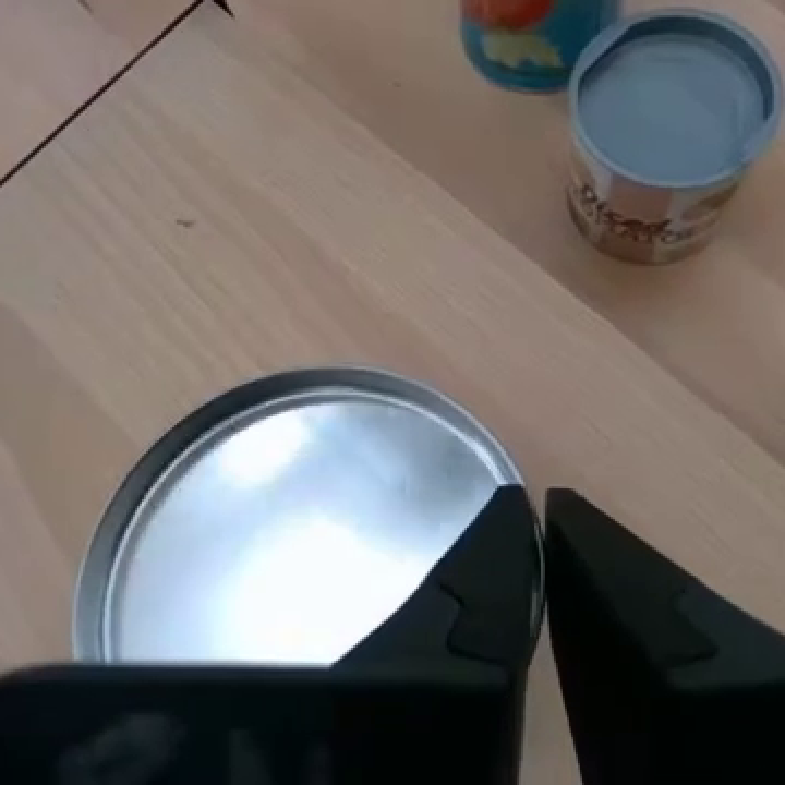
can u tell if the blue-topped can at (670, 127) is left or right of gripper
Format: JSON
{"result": "right"}

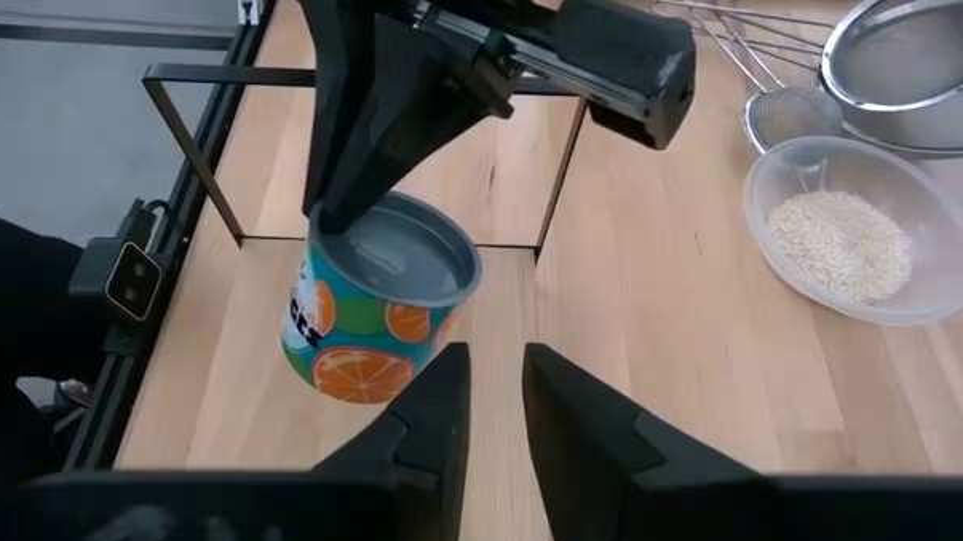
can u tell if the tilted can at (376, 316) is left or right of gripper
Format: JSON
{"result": "left"}

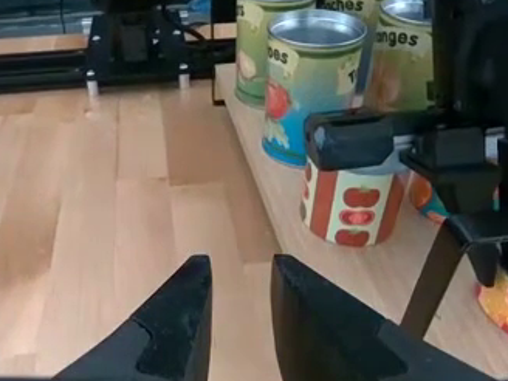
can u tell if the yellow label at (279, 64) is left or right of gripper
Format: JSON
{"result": "right"}

